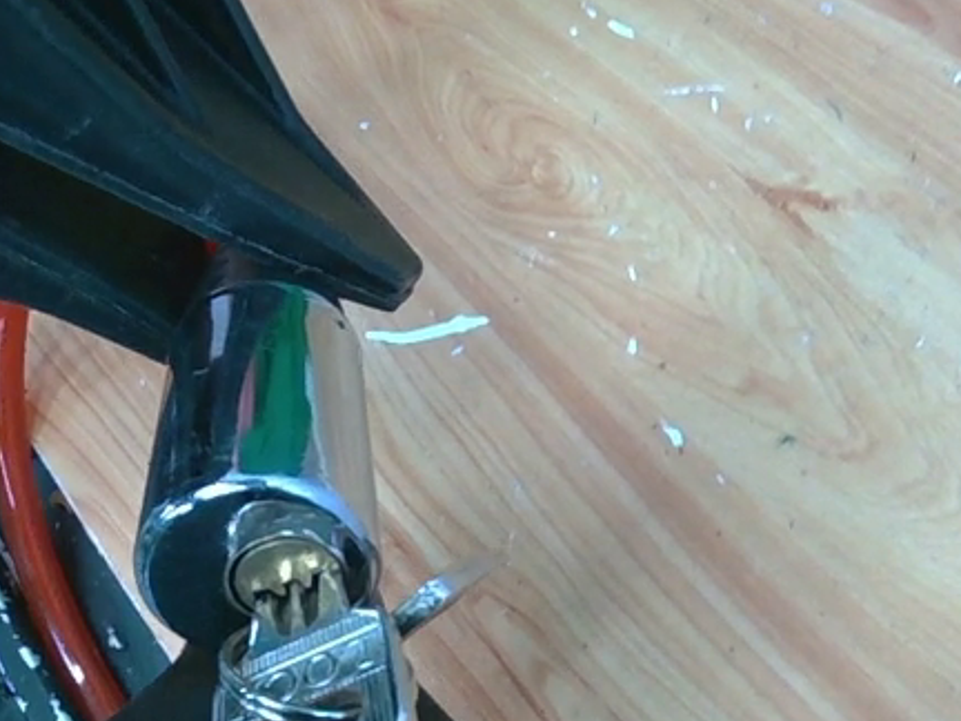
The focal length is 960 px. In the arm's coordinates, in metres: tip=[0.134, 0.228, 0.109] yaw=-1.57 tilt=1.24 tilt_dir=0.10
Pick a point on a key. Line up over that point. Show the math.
Key: at (310, 702)
Where the gripper would land: (307, 611)
Gap right in the picture ≈ 0.018 m
Gap up in the picture ≈ -0.022 m
Picture right, in the arm's axes = (cos(yaw), sin(yaw)) = (cos(-1.57), sin(-1.57)) = (0.001, -1.000)
Picture up, in the arm's axes = (-sin(yaw), cos(yaw)) = (1.000, 0.001)
Move = gap right × picture right + gap up × picture up = 0.018 × (0.001, -1.000) + (-0.022) × (1.000, 0.001) = (-0.022, -0.018) m
New position = tip + move = (0.134, 0.228) + (-0.022, -0.018) = (0.112, 0.210) m
Distance to move = √((-0.022)² + (-0.018)²) = 0.028 m
Lined up already (within 0.02 m)? 0.028 ≥ 0.02, so no
